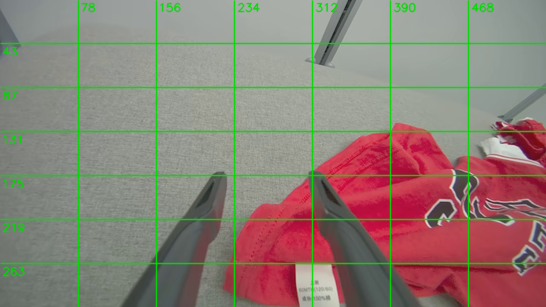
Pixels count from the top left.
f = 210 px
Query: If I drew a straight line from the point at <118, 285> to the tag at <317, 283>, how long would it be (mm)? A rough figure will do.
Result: 125
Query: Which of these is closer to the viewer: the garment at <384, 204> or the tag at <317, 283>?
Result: tag
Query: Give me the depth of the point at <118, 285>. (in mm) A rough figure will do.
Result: 126
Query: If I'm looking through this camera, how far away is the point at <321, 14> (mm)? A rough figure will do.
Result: 614
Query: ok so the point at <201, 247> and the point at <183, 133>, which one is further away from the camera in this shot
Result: point at <183, 133>
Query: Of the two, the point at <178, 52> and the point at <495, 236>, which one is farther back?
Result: point at <178, 52>
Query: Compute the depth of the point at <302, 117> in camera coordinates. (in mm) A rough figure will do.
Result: 260
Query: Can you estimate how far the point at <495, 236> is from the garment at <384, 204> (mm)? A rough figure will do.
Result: 90
